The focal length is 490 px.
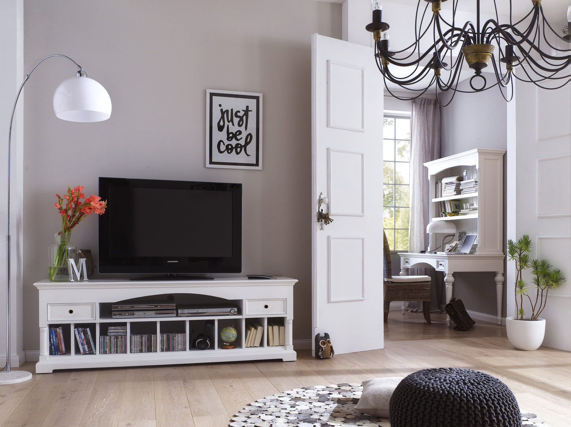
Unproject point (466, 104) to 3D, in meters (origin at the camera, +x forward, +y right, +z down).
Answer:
(5.79, 2.13, -1.28)

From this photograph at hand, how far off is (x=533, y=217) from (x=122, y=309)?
3.38 m

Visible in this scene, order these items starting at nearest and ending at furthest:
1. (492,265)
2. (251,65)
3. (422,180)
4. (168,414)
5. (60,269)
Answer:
(168,414), (60,269), (251,65), (492,265), (422,180)

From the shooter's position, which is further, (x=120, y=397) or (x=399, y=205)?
(x=399, y=205)

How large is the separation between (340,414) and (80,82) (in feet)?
7.58

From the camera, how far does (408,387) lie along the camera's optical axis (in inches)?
74.7

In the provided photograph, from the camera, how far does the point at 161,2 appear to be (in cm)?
372

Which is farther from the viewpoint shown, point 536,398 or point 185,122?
point 185,122

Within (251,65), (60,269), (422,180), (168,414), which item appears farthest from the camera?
(422,180)

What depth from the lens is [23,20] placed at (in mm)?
3490

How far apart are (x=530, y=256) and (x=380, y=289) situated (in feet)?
4.44

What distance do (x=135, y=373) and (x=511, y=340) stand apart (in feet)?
9.43

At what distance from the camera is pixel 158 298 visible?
3.71 meters

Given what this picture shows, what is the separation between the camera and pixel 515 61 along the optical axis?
8.25 feet

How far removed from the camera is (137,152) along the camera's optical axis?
364 cm

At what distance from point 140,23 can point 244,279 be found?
207 centimetres

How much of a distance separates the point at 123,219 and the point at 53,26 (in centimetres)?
149

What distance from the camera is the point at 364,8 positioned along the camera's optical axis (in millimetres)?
4062

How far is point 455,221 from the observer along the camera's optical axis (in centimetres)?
583

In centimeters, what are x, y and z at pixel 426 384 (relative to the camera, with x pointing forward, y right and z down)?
(186, 53, 65)

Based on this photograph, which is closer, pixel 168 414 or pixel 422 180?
pixel 168 414

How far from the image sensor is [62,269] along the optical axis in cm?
326

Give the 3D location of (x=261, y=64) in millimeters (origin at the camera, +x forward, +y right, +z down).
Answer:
(3932, -193, -1197)
